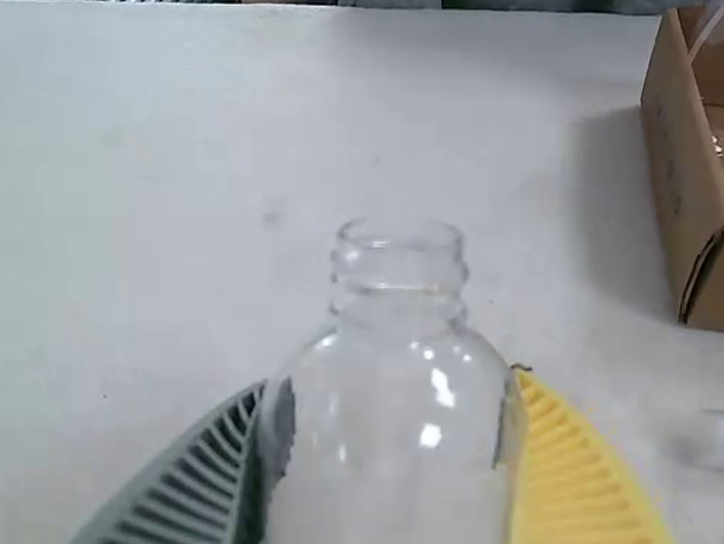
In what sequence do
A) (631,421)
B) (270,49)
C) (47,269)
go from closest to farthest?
(631,421) < (47,269) < (270,49)

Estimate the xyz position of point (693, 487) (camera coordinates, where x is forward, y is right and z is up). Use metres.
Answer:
(0.209, 0.108, -0.070)

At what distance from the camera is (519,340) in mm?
254

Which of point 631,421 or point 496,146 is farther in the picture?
point 496,146

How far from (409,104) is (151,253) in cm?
17.1

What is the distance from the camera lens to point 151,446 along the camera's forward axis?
0.241 metres

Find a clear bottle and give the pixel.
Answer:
[398,383]

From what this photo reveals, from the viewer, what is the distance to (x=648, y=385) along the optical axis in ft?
0.771

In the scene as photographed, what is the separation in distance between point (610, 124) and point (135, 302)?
0.261 meters

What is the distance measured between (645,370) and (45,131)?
14.22 inches

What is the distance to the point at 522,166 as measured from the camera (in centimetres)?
32.6

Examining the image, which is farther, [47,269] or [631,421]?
[47,269]

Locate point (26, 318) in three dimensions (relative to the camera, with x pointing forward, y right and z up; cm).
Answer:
(29.2, -15.3, -2.1)

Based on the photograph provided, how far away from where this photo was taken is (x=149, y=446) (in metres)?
0.241

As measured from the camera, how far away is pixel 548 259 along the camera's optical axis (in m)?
0.281

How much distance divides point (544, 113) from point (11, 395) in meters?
0.297

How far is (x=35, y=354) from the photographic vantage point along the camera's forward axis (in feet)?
0.911

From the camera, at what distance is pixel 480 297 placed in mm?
271
